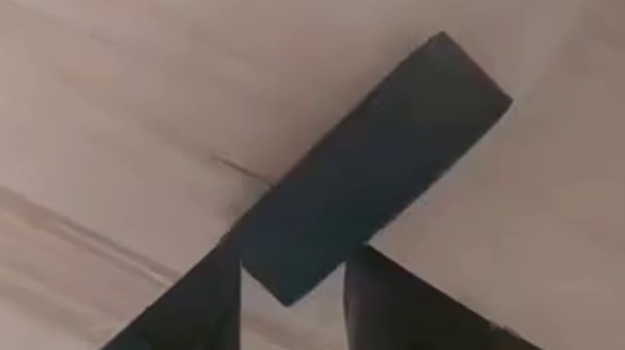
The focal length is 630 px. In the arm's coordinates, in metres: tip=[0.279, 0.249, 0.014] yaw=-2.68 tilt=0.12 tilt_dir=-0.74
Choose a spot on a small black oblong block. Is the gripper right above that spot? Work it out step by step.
Small black oblong block: pixel (368, 182)
Going straight down, the gripper lands at: (298, 247)
Gap right in the image ≈ 0.013 m
Gap up in the image ≈ 0.013 m
Image right, in the arm's axes = (cos(yaw), sin(yaw)) = (cos(-2.68), sin(-2.68)) = (-0.895, -0.445)
Image up, in the arm's axes = (-sin(yaw), cos(yaw)) = (0.445, -0.895)
Move = gap right × image right + gap up × image up = 0.013 × (-0.895, -0.445) + 0.013 × (0.445, -0.895) = (-0.006, -0.017) m
New position = tip + move = (0.279, 0.249) + (-0.006, -0.017) = (0.273, 0.232) m
Length of the move = √((-0.006)² + (-0.017)²) = 0.018 m
Lined up (within 0.02 m)? 0.018 < 0.02, so yes
